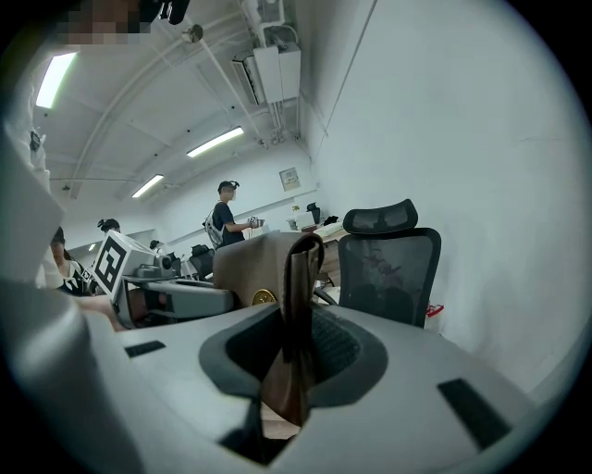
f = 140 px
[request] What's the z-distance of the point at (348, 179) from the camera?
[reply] 1.708 m
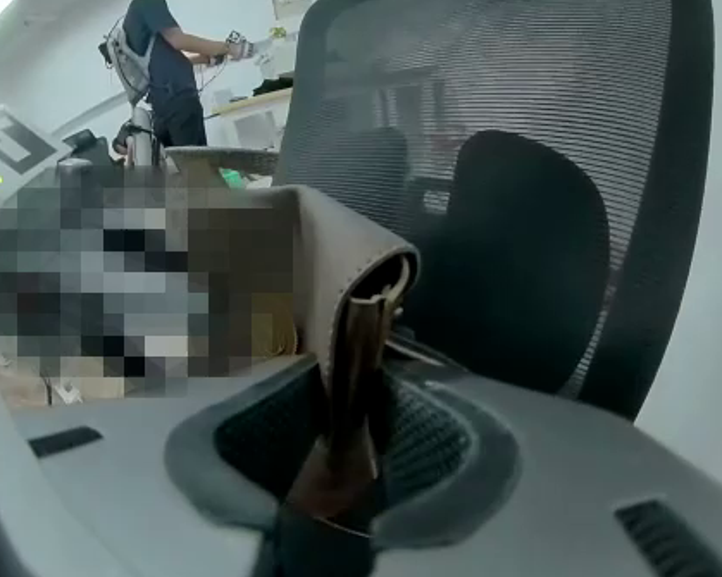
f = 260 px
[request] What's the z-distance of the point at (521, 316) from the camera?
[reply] 0.181 m
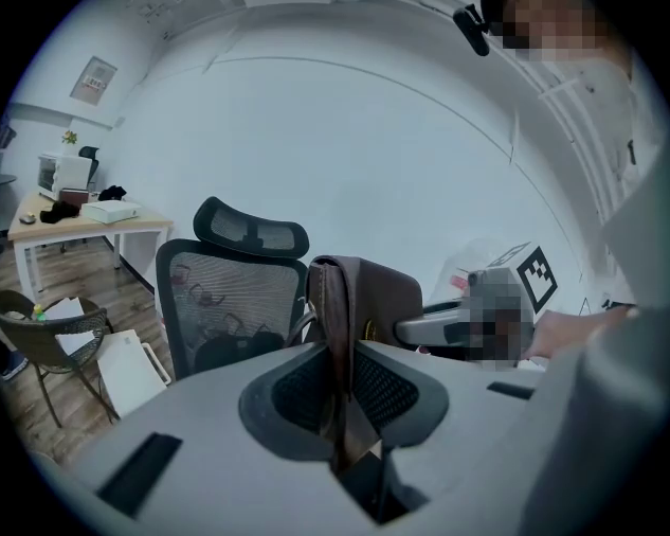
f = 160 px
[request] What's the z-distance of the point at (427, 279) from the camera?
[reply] 0.871 m
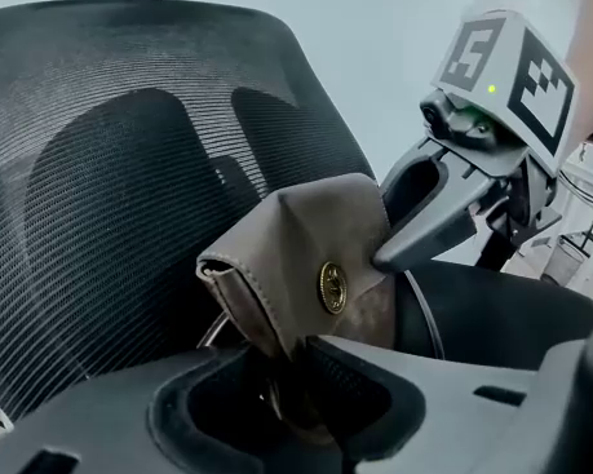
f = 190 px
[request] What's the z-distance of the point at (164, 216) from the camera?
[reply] 0.104 m
